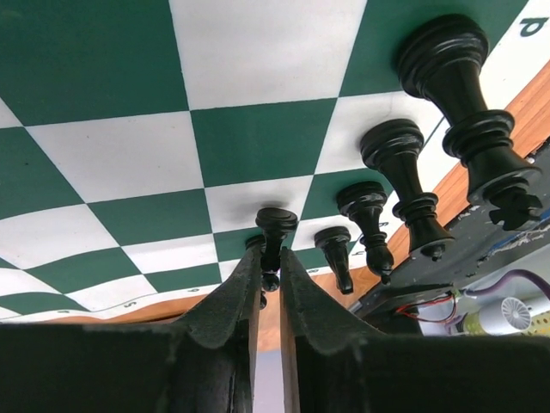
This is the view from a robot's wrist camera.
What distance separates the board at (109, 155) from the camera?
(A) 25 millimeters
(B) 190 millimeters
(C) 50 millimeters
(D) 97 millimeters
(D) 97 millimeters
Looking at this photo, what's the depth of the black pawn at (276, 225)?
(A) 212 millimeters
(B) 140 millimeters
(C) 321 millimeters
(B) 140 millimeters
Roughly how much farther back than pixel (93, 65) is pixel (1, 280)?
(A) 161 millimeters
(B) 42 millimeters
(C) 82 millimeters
(C) 82 millimeters
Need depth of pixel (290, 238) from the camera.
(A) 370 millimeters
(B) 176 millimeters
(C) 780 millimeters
(B) 176 millimeters
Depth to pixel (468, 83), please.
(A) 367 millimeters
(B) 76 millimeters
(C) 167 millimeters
(B) 76 millimeters
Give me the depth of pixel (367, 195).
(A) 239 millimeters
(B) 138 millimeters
(B) 138 millimeters
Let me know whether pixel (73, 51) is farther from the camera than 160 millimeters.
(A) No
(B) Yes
(A) No
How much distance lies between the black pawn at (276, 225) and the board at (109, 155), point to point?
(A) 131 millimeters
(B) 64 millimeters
(B) 64 millimeters
